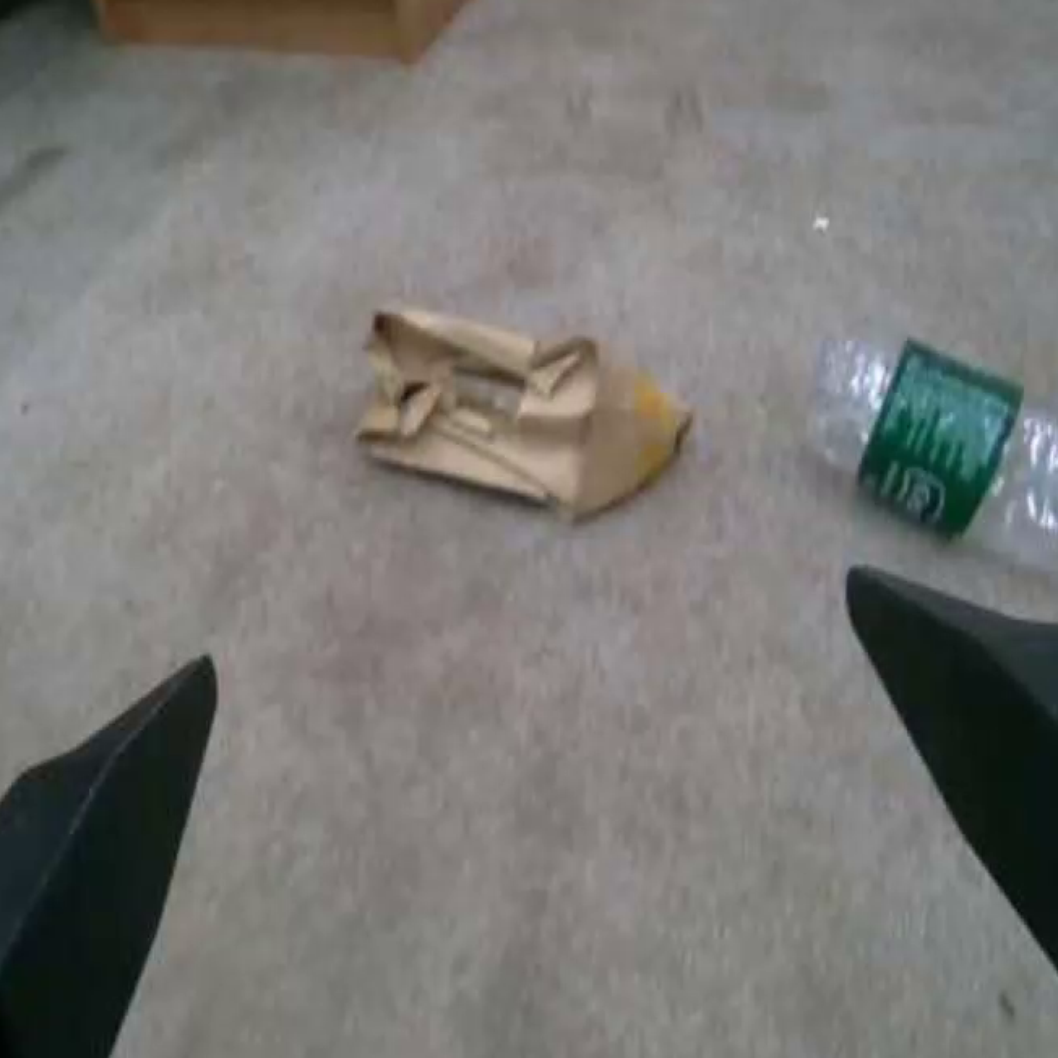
The length of the tan paper bag at (x=511, y=406) is about 6.5 inches.
By my estimate, the green label at (x=984, y=448) is 13.7 inches from the camera.
